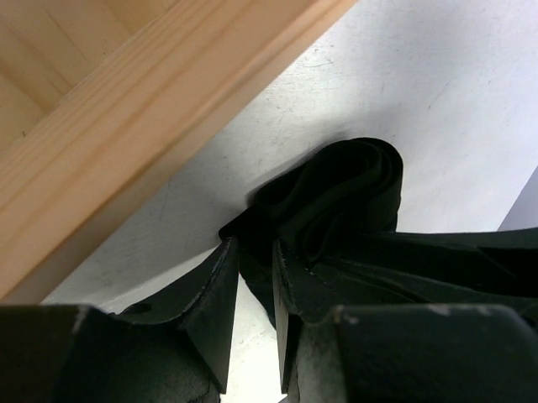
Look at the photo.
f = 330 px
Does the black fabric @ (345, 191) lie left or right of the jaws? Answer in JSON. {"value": "right"}
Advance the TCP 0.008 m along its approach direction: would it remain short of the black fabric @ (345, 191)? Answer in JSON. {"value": true}
